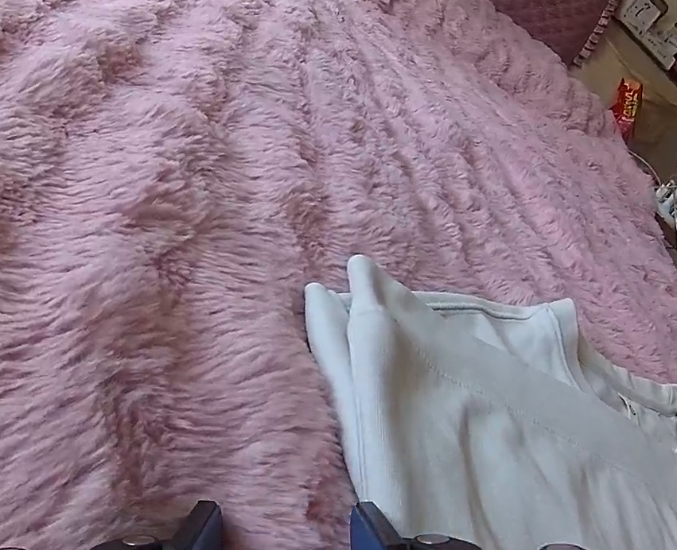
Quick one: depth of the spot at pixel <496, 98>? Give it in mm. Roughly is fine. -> 1136 mm
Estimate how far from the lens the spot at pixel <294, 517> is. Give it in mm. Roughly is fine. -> 159 mm
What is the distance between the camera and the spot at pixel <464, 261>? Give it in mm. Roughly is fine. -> 382 mm
